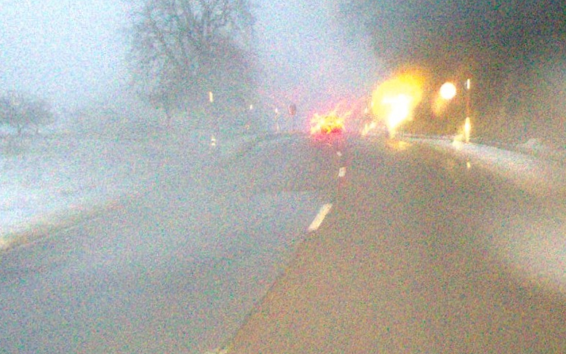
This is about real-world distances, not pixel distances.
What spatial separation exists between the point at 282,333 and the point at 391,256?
4381mm

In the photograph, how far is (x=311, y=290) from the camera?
402 inches

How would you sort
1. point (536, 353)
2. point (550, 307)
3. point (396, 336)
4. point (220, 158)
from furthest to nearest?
point (220, 158) → point (550, 307) → point (396, 336) → point (536, 353)

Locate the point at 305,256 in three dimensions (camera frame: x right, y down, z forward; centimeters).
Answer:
(25, 80, 1257)

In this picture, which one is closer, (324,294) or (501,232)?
(324,294)

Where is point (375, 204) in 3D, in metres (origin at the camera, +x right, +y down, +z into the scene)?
(1.54, 0.44, 19.70)

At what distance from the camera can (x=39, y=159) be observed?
3808 centimetres

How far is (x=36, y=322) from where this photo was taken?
9.29 meters

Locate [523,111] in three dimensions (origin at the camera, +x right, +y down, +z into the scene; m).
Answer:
(10.49, -2.70, 50.62)

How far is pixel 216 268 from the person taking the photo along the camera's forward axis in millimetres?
11991

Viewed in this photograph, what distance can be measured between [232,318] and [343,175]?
19.1 m

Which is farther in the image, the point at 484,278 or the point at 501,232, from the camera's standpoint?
the point at 501,232

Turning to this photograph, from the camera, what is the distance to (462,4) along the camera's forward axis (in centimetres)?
5778

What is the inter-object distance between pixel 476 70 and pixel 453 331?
39872 millimetres

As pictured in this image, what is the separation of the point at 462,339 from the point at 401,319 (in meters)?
0.85

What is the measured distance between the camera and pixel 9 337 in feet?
28.4

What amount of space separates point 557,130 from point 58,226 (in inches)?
1127

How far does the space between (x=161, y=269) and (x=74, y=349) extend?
3.96 meters

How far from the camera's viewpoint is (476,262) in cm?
1178

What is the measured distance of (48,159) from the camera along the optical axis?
37.9m

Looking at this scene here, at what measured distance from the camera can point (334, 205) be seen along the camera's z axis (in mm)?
19591

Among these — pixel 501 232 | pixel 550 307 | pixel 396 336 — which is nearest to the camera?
pixel 396 336
